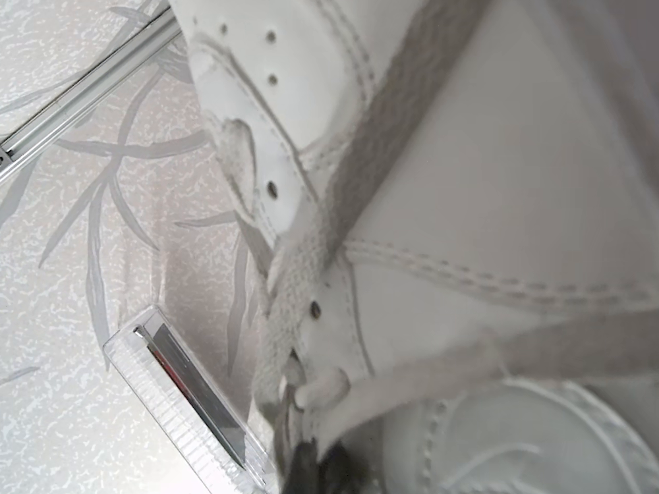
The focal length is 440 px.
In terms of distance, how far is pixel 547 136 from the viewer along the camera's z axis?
6.0cm

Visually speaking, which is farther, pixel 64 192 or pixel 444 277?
pixel 64 192

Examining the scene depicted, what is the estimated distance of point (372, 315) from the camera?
85mm

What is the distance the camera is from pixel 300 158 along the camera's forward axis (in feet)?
0.27

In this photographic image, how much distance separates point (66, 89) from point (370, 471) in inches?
29.09

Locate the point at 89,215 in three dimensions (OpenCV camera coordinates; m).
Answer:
(-0.388, -0.050, 0.703)

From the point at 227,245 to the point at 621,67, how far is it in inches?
28.15

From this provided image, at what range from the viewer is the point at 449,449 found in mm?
81

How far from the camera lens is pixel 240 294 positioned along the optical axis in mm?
751

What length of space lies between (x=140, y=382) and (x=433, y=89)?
25.84 inches

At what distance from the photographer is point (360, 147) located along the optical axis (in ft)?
0.23

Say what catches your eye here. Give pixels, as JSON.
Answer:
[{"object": "lace", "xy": [387, 390]}]

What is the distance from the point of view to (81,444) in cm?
74.1

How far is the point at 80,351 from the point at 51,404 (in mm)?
91

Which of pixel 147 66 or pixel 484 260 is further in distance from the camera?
pixel 147 66

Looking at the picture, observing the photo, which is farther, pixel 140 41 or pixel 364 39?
pixel 140 41

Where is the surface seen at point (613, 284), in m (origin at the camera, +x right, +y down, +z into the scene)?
(0.038, 0.004, 0.063)

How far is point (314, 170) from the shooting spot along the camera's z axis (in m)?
0.08
